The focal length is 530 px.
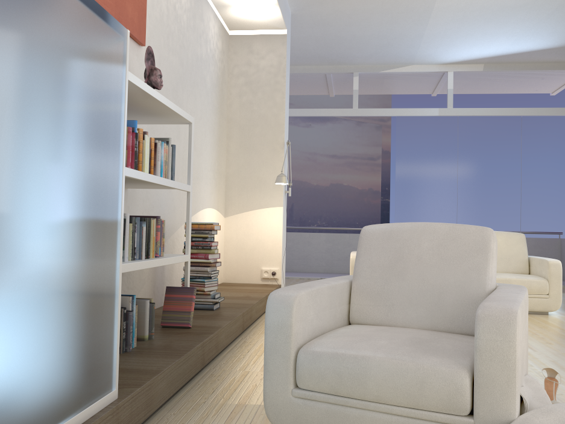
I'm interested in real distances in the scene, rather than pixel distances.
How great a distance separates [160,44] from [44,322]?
3194 mm

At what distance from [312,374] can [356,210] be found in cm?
1347

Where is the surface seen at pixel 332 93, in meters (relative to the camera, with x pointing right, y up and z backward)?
(0.97, 2.30, -10.38)

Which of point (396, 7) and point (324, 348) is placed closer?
point (324, 348)

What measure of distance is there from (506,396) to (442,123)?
7592 millimetres

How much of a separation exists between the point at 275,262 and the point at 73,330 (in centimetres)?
473

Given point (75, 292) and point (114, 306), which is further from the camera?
point (114, 306)

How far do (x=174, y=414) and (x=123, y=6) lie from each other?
2562mm

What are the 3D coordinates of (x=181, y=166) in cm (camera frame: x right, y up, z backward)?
(-91, 41, -483)

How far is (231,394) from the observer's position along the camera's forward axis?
261 centimetres

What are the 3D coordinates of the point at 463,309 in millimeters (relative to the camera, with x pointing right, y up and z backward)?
(774, -416, -2266)

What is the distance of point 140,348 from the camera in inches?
112

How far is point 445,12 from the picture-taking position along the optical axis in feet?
21.9

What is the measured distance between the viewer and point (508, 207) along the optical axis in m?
8.54

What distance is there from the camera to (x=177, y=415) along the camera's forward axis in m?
2.31

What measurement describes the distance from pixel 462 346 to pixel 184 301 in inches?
78.8

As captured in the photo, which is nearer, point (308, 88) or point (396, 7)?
point (396, 7)

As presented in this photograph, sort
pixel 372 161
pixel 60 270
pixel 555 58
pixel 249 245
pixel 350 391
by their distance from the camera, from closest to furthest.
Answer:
pixel 60 270 → pixel 350 391 → pixel 249 245 → pixel 555 58 → pixel 372 161

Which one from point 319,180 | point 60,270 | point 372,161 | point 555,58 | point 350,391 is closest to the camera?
point 60,270

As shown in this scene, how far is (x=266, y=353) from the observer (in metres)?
2.07

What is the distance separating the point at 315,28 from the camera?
730 cm

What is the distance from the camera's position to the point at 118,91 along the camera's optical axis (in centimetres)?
198

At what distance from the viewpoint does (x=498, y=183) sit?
28.1ft
